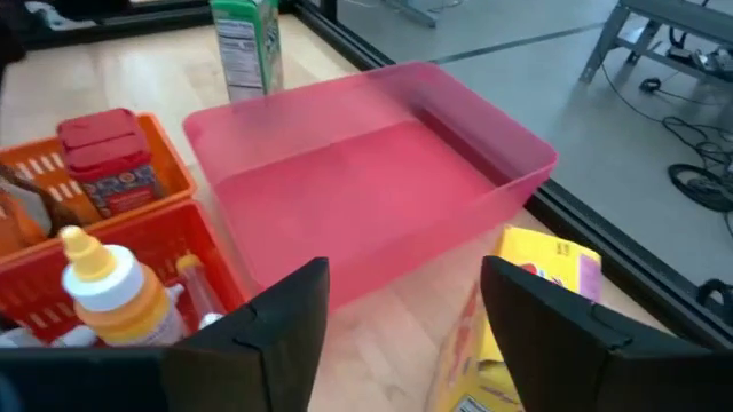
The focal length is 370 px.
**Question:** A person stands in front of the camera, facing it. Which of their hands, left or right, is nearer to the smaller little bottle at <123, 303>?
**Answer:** right

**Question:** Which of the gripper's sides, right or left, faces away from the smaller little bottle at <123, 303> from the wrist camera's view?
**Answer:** right

